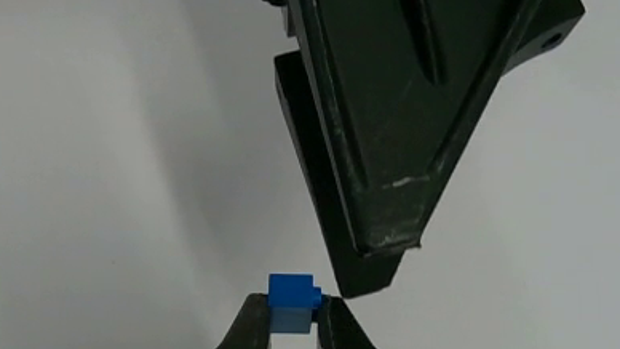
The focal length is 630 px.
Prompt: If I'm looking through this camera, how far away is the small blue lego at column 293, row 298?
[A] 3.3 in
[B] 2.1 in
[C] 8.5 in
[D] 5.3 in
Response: [D] 5.3 in

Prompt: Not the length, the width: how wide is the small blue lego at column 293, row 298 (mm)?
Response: 11 mm

